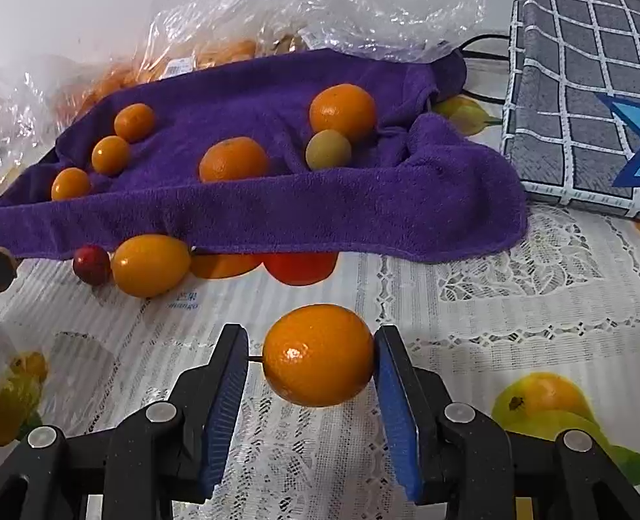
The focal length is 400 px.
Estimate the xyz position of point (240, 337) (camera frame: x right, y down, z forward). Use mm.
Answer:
(-22, 22, 113)

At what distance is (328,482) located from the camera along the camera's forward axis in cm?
12.1

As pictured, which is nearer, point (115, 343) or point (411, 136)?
point (115, 343)

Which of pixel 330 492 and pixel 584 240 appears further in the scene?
pixel 584 240

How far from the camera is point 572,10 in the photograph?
25.6 centimetres

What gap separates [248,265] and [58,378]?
120mm

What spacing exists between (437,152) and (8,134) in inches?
19.83

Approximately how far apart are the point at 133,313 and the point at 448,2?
1.080 feet

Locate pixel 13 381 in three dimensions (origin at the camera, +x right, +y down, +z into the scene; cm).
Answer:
(-16.9, 7.1, 17.0)

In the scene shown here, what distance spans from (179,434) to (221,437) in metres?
0.011

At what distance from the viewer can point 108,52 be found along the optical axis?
20.23 inches

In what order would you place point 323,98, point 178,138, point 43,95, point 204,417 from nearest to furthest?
point 204,417 → point 323,98 → point 178,138 → point 43,95

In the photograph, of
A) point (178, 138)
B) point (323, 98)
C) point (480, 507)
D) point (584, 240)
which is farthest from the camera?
point (178, 138)

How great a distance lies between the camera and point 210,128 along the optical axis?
0.321m

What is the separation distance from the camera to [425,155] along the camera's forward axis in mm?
171

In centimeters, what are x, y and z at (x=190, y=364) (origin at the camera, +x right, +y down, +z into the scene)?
(-5.6, 4.6, 16.7)

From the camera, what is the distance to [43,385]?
167 millimetres

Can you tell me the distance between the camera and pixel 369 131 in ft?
0.801

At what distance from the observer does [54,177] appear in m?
0.298

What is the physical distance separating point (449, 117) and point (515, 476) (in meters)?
0.263

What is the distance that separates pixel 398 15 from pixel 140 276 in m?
0.301

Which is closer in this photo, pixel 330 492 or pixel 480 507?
pixel 480 507

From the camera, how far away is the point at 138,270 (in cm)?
18.5
